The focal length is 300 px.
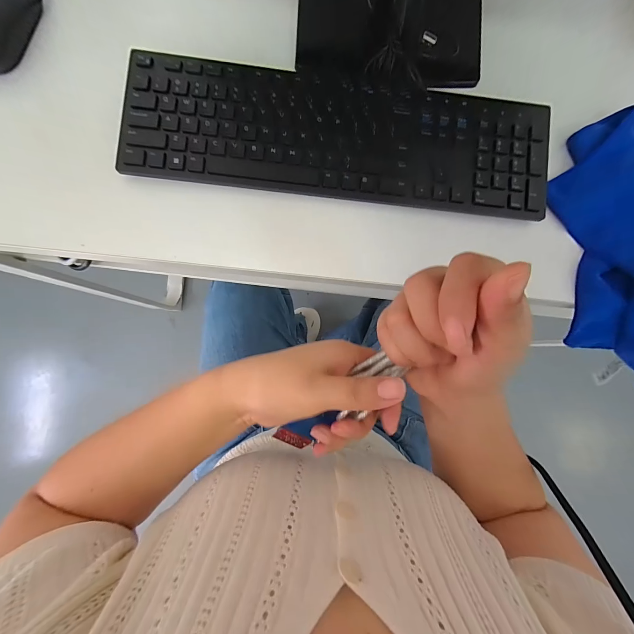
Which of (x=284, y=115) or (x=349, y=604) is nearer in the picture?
(x=349, y=604)

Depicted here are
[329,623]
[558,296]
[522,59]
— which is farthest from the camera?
[522,59]

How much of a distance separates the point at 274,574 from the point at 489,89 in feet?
1.73

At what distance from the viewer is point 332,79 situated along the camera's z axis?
0.991 ft

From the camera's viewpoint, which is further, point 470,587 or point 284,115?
point 284,115

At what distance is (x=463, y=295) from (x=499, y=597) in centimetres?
16.7

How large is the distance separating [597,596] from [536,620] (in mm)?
67

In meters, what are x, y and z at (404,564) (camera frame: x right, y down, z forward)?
(0.051, 0.145, 0.173)

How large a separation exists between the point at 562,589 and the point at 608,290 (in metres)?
0.27

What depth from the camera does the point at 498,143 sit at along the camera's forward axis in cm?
31.0

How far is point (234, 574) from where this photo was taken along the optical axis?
16.5 centimetres

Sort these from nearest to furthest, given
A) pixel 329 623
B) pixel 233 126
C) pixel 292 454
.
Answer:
pixel 329 623
pixel 292 454
pixel 233 126

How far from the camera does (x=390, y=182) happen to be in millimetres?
301

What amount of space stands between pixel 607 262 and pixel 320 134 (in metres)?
0.32

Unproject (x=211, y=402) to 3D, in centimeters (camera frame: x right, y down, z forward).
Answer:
(-7.5, 6.0, 20.9)

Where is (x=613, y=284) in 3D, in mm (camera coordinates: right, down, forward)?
(302, -33, 301)

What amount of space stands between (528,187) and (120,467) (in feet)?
1.52

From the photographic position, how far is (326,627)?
0.14 m

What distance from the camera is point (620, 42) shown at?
14.25 inches

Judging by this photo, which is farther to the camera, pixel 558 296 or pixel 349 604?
pixel 558 296

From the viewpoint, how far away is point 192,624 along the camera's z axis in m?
0.14

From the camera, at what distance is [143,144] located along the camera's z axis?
0.939 feet

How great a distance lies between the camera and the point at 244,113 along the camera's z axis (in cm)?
29.6
